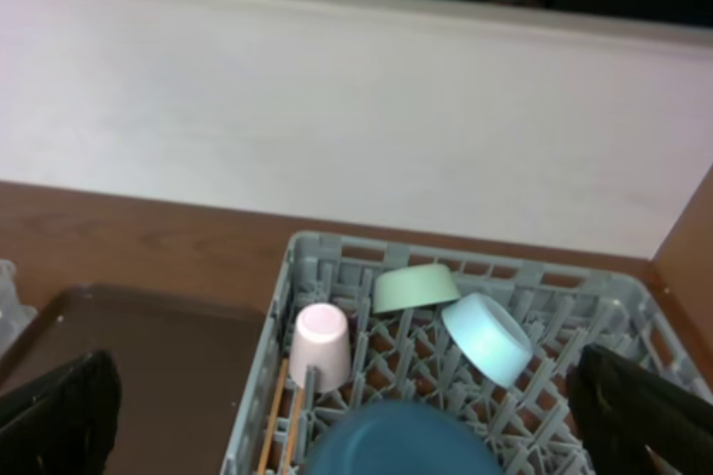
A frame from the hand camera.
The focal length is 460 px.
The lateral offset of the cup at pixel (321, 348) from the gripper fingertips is 2.0cm left.
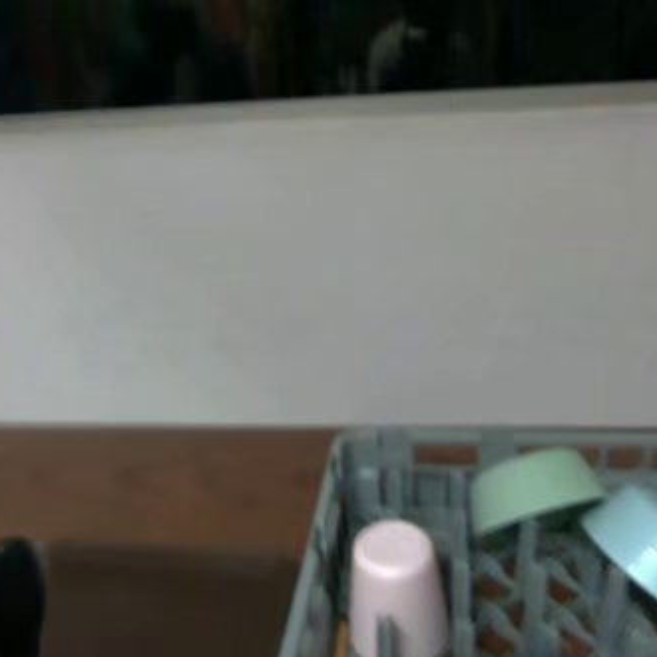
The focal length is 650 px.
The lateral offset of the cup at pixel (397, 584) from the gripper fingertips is 3.1cm right.
